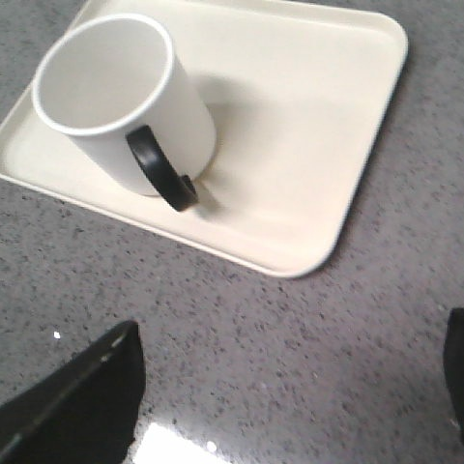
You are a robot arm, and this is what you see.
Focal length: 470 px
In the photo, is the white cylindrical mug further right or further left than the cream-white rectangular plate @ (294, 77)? left
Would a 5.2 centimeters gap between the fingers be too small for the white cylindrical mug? yes
